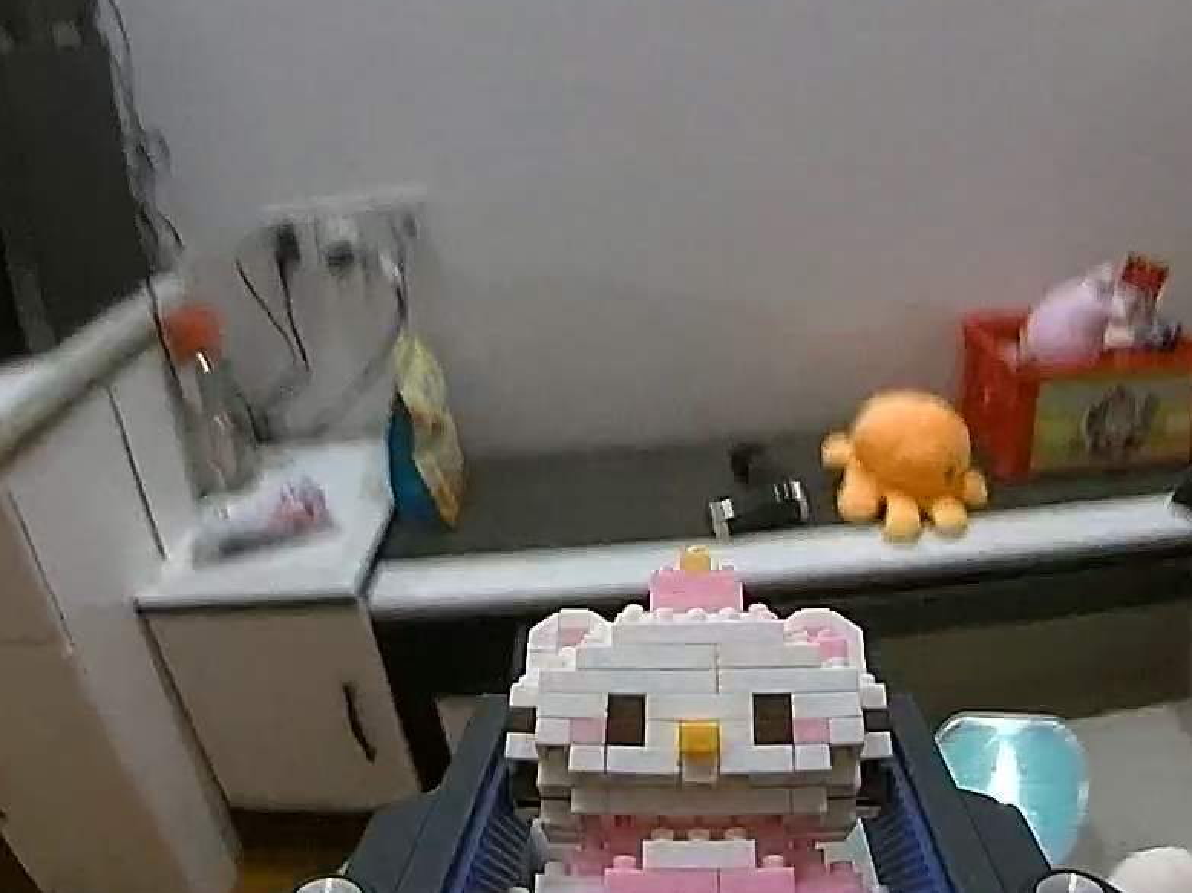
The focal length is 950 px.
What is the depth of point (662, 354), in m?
1.292
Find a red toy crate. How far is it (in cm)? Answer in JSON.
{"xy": [1122, 411], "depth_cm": 114.0}
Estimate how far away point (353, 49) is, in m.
1.076
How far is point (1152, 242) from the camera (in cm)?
126.8
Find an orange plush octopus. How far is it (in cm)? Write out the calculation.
Pixel: (909, 444)
Endpoints: (880, 393), (921, 530)
Size in the image = sqrt((921 - 880)^2 + (530 - 393)^2) = 143 px
Actual size ≈ 16.6 cm
Depth = focal length * actual size / size in the image = 950 * 16.6 / 143 = 110.3 cm
